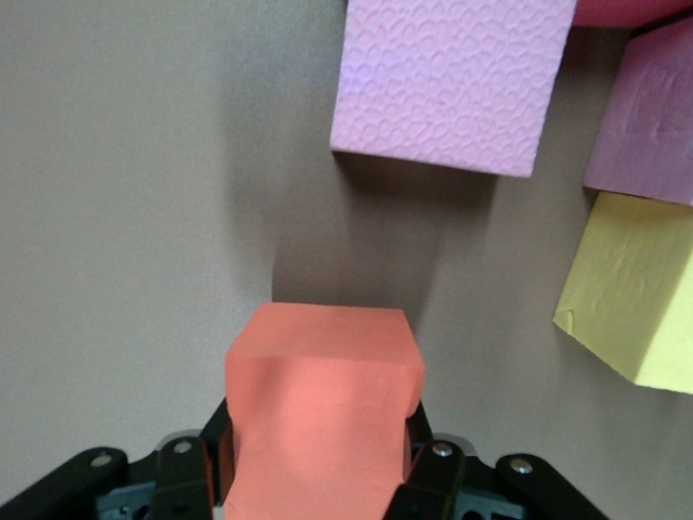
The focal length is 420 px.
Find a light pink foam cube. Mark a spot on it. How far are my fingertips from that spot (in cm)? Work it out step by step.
Where the fingertips would meet: at (323, 423), depth ≈ 16.4 cm
Light pink foam cube: at (446, 80), depth ≈ 11.3 cm
Forward = object depth - fingertip depth = 11.3 - 16.4 = -5.1 cm
Right of the fingertips ≈ 3.6 cm
Down from the fingertips ≈ -11.2 cm
Total distance = sqrt(forward^2 + right^2 + down^2) = sqrt((-5.1)^2 + 3.6^2 + (-11.2)^2) = 12.8 cm
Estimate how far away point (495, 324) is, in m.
0.201
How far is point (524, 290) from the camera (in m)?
0.196
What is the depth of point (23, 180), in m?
0.179
